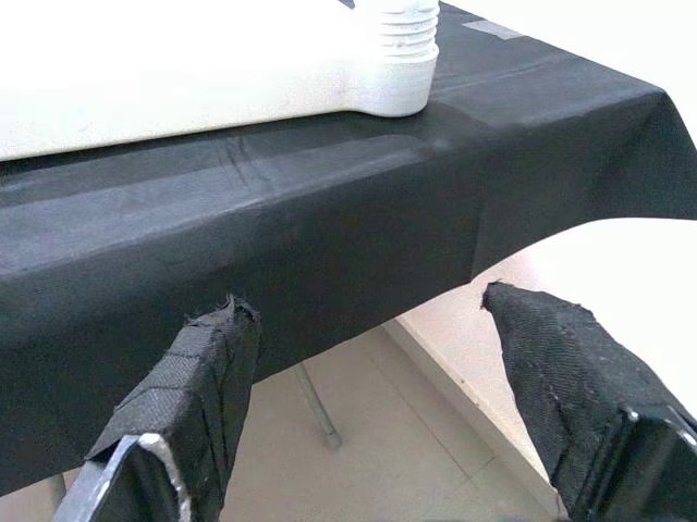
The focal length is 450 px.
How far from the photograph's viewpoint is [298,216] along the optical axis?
22.3 centimetres

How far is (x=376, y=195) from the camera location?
24.2 cm

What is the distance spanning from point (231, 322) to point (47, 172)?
20.0 cm

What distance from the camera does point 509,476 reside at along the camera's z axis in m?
0.881

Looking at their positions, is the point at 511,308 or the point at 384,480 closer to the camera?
the point at 511,308

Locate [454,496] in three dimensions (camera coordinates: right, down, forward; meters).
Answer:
(0.198, 0.458, 0.848)

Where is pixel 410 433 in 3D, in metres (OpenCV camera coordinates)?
(0.123, 0.370, 0.940)

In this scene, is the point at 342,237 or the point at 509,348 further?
the point at 342,237

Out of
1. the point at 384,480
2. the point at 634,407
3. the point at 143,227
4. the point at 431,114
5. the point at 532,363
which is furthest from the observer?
the point at 384,480

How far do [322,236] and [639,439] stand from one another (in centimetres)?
18.6

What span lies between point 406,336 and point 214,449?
3.209 ft

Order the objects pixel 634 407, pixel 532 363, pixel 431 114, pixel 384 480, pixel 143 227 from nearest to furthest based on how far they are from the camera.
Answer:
1. pixel 634 407
2. pixel 532 363
3. pixel 143 227
4. pixel 431 114
5. pixel 384 480

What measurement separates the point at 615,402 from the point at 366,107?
252mm

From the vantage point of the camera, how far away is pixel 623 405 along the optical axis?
0.061m

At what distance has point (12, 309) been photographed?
0.178 m

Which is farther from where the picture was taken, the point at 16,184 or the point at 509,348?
the point at 16,184

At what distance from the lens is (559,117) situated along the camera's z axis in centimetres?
30.1

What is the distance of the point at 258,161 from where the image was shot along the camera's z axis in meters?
0.240

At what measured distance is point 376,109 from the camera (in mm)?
281

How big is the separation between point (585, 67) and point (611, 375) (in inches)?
14.97

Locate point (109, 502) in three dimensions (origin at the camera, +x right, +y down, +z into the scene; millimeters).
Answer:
(-32, 32, 58)

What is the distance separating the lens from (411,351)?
1026mm

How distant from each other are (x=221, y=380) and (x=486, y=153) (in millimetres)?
240
